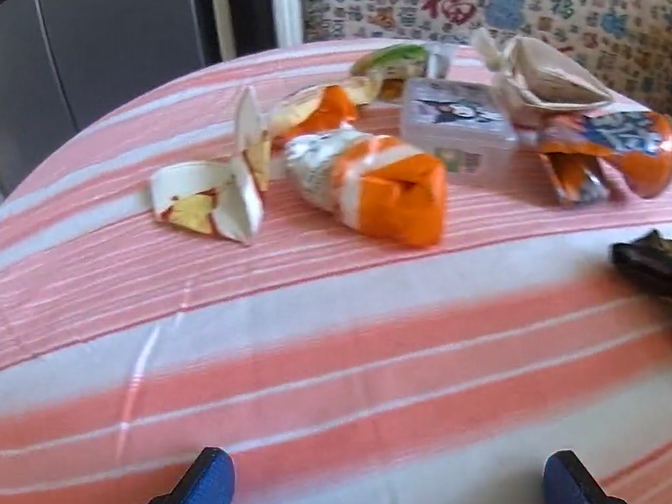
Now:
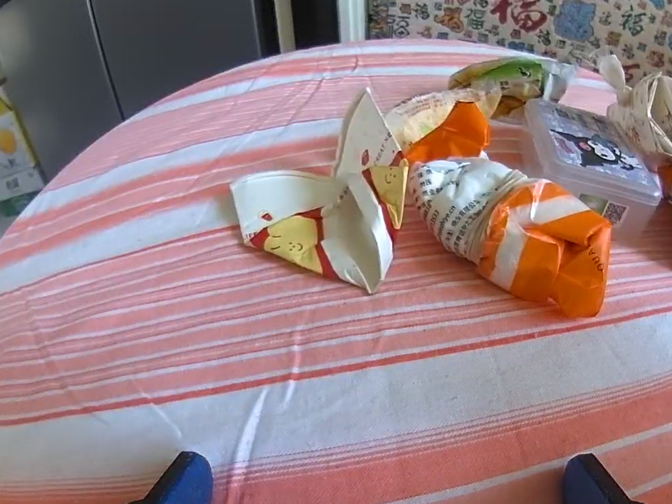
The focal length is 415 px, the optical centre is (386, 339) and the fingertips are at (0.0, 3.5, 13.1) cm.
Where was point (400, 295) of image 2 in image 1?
[271, 244]
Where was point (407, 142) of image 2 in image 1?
[289, 126]
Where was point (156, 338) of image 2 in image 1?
[87, 298]
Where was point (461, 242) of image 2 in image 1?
[317, 196]
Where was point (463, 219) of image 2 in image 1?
[315, 176]
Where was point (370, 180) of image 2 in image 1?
[246, 157]
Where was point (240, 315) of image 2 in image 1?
[149, 272]
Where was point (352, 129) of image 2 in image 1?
[241, 120]
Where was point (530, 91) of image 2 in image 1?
[414, 72]
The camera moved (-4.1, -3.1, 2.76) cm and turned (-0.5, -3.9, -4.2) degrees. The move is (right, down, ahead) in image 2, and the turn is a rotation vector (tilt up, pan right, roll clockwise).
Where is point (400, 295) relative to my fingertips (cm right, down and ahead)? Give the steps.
In image 1: (271, 244)
Lens distortion: small
With the camera's turn undone = (271, 244) rotated by (0.5, 3.9, 4.2) degrees = (308, 235)
Parallax in x = 308 - 400 = -92 px
Pixels from centre = 308 - 386 = -78 px
Depth = (focal length × move right - pixels from centre × move ahead) / parallax = (415 × (-4.1) - (-78) × 2.76) / (-92) = (-1701.5 - (-215.28)) / (-92) = -1486.22 / (-92) = 16.2 cm
Right of the camera = (x - centre x) × depth / focal length = (400 - 386) × 16.2 / 415 = 0.5 cm
Down from the camera = (y - centre y) × depth / focal length = (295 - 339) × 16.2 / 415 = -1.7 cm
From the fingertips = (right, down, depth) - fingertips = (0.5, -1.7, 16.2) - (0.0, 3.5, 13.1) = (0.5, -5.2, 3.1) cm
Between the fingers? no
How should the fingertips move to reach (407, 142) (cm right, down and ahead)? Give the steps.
In image 1: (289, 126)
Lens distortion: too large to triangulate
Depth by eye ≈ 19.5 cm
Right of the camera ≈ 1.1 cm
Down from the camera ≈ -10.1 cm
From the fingertips = (right, down, depth) - fingertips = (1.1, -10.1, 19.5) - (0.0, 3.5, 13.1) = (1.1, -13.6, 6.4) cm
Between the fingers? no
